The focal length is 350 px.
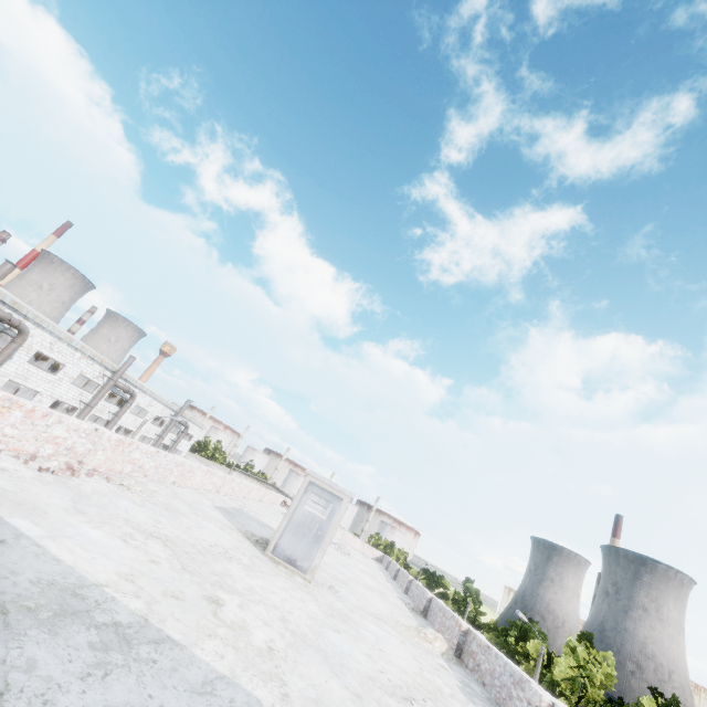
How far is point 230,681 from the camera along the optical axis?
128 inches

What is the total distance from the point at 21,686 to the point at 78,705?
0.35 meters

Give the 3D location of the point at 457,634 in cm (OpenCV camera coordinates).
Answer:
(300, 809, 1017)

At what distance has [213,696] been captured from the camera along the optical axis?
9.61ft

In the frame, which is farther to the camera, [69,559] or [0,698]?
[69,559]

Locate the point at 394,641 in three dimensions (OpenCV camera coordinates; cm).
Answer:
(92, 641, 788)

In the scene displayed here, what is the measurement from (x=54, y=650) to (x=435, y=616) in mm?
13901

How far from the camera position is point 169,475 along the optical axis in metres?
11.2

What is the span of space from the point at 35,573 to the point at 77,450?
4.97 metres

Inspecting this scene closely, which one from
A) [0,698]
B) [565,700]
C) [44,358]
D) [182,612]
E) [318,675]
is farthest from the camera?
[44,358]

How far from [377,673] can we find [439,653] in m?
4.92

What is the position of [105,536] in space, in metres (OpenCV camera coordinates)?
(-3.36, 2.48, 4.79)

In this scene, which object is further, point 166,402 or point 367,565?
point 166,402

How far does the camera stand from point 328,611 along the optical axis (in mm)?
7254

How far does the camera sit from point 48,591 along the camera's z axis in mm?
3051

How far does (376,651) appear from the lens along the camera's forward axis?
6.46m

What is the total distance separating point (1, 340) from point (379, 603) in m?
49.9

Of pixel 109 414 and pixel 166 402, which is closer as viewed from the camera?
pixel 109 414

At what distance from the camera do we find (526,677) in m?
7.00

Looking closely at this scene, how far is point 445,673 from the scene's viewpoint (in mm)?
7633

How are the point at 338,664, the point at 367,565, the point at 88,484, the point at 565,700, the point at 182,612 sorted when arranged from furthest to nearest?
the point at 565,700
the point at 367,565
the point at 88,484
the point at 338,664
the point at 182,612

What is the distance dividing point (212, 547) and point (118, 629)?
435 centimetres

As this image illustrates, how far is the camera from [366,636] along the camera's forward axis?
6.98 m
